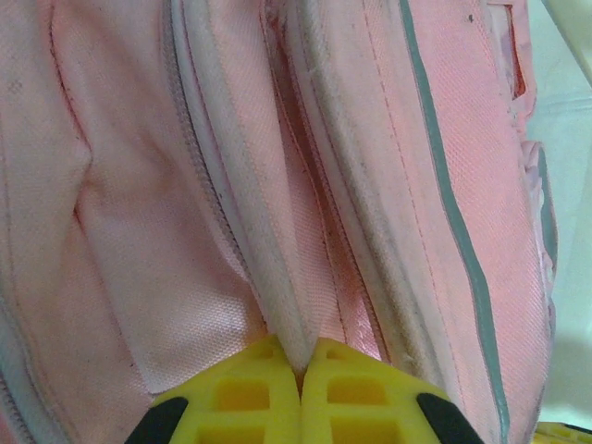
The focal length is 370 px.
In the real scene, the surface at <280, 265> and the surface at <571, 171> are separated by 0.682m, point to point.
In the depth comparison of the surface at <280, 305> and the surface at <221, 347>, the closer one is the surface at <280, 305>.
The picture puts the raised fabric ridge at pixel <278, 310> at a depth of 0.076m.
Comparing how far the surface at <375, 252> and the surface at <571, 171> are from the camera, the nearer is the surface at <375, 252>.
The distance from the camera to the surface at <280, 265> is 0.076m.
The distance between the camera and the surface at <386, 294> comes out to 0.089m.
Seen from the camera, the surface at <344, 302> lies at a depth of 0.096m.
